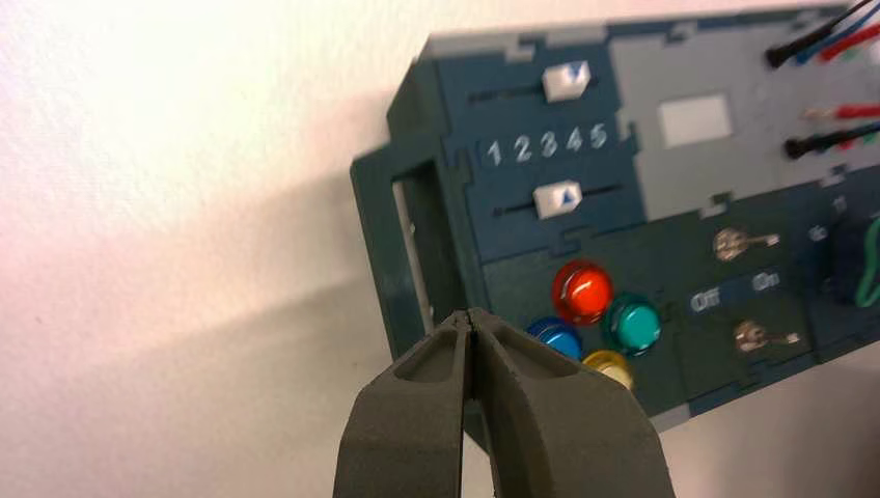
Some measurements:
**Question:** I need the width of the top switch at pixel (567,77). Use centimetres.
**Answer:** 2.3 centimetres

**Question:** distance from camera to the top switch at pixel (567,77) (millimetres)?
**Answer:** 216 millimetres

